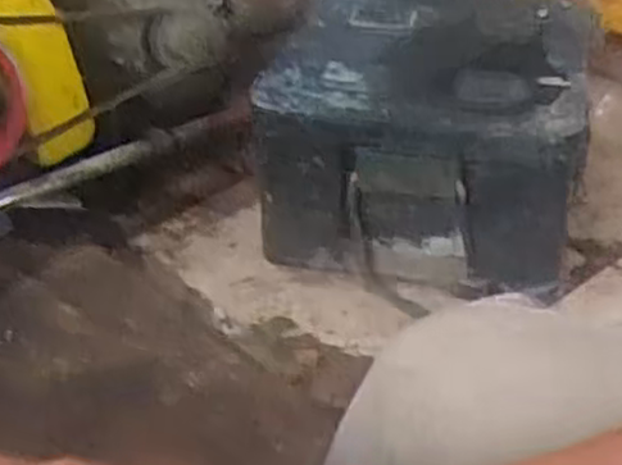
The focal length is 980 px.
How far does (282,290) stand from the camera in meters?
1.197

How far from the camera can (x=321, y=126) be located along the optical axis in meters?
1.089

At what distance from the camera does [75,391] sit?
1.017 metres

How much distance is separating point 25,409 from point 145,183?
363mm

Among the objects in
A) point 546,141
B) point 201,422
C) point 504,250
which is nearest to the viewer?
point 201,422

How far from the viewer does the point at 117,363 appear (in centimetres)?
104.6

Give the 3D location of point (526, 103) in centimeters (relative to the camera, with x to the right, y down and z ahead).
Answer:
(23.5, -14.2, 108.9)

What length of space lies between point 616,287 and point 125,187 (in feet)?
2.026

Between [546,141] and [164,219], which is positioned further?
[164,219]

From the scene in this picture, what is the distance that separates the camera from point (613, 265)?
1215mm

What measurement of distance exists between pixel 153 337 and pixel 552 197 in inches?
18.61

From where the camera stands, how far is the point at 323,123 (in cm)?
108.8

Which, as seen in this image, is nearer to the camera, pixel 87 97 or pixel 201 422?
pixel 201 422

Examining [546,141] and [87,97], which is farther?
[87,97]

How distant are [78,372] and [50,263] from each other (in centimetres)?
19.9

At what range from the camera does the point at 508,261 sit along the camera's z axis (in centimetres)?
119.0

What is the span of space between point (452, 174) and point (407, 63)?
0.491 feet

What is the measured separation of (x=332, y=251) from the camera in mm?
1211

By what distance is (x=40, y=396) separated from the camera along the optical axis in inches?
40.19

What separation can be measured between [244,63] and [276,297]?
15.52 inches

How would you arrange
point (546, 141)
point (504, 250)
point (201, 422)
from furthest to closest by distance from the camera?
point (504, 250) → point (546, 141) → point (201, 422)

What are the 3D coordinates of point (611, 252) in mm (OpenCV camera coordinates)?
(384, 26, 1285)

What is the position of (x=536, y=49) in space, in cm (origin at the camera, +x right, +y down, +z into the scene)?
(27.2, -22.2, 120.3)
